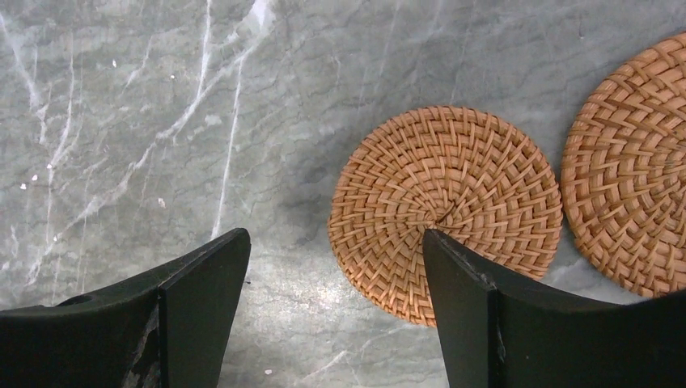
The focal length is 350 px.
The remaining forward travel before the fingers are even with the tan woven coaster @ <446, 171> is 0.022 m.
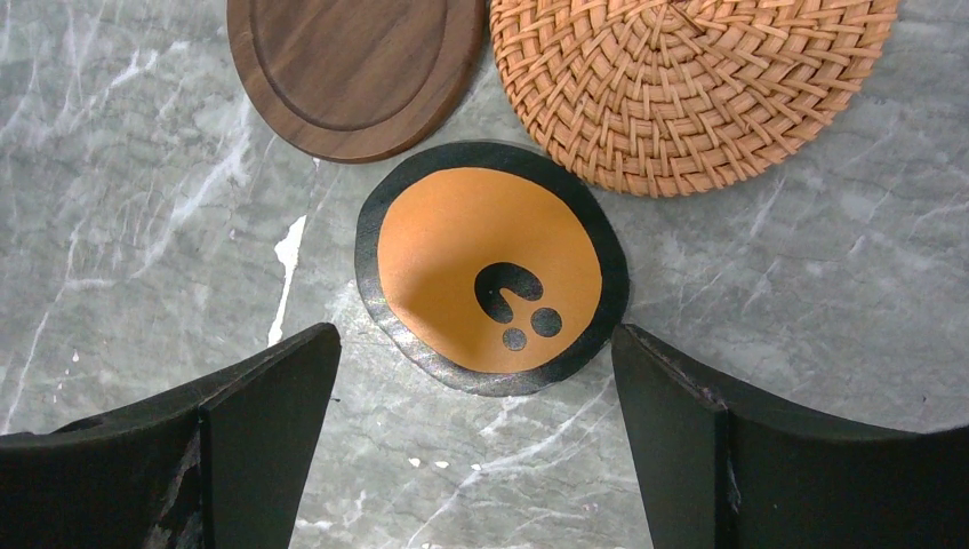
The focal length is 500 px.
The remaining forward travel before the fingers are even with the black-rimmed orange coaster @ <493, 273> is 0.020 m.
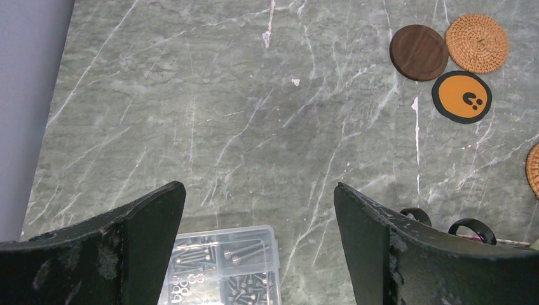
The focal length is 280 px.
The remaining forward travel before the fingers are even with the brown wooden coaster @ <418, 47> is 0.302 m.
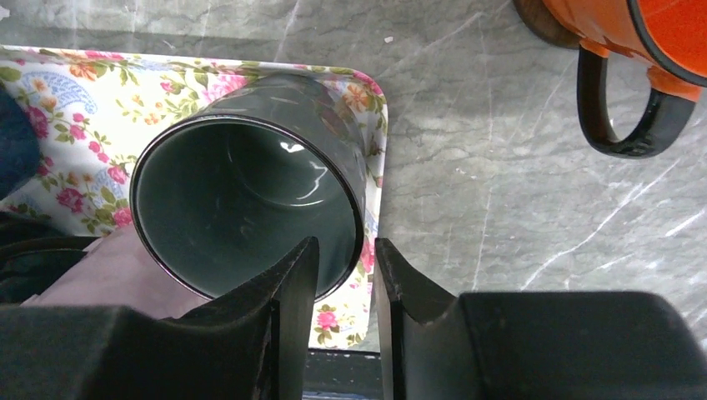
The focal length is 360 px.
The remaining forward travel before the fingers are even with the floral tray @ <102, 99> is 0.093 m.
